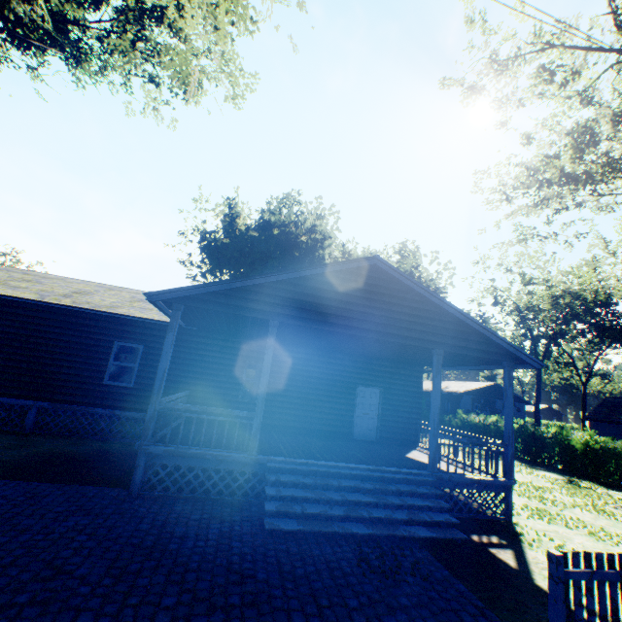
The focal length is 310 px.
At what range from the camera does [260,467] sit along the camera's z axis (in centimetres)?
772

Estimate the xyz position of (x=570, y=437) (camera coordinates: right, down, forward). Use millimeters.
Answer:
(15896, 7755, 19016)

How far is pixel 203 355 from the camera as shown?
41.3 ft

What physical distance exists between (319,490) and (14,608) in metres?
5.27

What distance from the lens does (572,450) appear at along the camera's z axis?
18453 mm

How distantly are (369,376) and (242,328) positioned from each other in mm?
6375

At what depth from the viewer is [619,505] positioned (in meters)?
12.3

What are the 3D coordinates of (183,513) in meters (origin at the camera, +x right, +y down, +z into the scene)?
(-2.66, 4.21, 6.46)

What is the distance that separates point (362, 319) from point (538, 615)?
21.1 ft

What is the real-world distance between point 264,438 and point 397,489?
4673 mm

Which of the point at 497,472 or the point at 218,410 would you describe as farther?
the point at 497,472

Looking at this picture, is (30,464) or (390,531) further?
(30,464)

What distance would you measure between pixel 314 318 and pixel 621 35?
50.3ft

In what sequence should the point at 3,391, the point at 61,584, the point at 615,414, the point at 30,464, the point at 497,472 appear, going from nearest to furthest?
the point at 61,584
the point at 30,464
the point at 497,472
the point at 3,391
the point at 615,414

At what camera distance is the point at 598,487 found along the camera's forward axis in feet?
49.8

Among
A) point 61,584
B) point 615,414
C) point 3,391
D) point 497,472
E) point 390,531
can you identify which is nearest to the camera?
point 61,584

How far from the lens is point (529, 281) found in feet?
131

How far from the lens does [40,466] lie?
799 cm

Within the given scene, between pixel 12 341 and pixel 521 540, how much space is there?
1686 cm

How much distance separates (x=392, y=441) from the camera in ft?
44.5

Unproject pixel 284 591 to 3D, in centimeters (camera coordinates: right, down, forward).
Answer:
(-39, 406, 450)

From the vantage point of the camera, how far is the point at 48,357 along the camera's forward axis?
37.4ft

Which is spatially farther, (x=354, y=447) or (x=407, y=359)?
(x=407, y=359)
